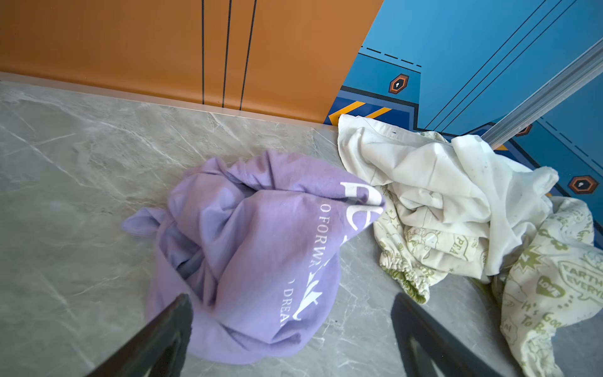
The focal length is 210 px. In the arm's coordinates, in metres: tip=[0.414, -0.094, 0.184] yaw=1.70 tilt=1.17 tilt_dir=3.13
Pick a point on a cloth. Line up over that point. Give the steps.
Cloth: at (254, 225)
Spot straight below the gripper: (246, 340)
Offset right in the picture: about -0.013 m, ignoring height (the point only appears right of the landing spot because of the viewpoint)
Offset up in the picture: about 0.071 m
Picture right, in the arm's axes = (cos(yaw), sin(yaw)) = (cos(1.70), sin(1.70)) = (-0.129, 0.992)
Picture up, in the arm's axes = (-sin(yaw), cos(yaw)) = (-0.992, -0.129)
Move = offset right * picture right + offset up * picture up = -0.013 * (-0.129, 0.992) + 0.071 * (-0.992, -0.129) = (-0.069, -0.022) m
Goal = tip + move = (0.414, -0.094) + (-0.069, -0.022) = (0.345, -0.116) m
Distance to move = sqrt((-0.069)^2 + (-0.022)^2) = 0.072 m
Already lined up (within 0.02 m)? 0.072 >= 0.02, so no
